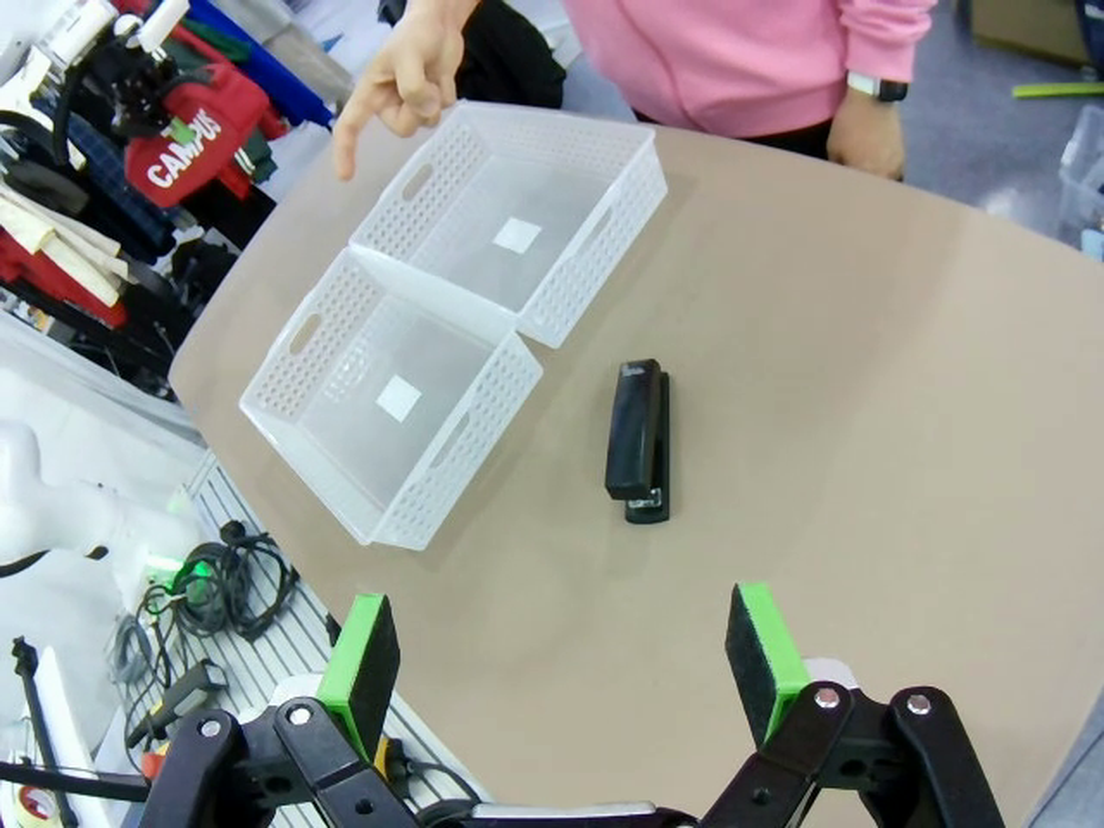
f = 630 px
Query: Check whether the camera can see a stapler.
Result: Yes
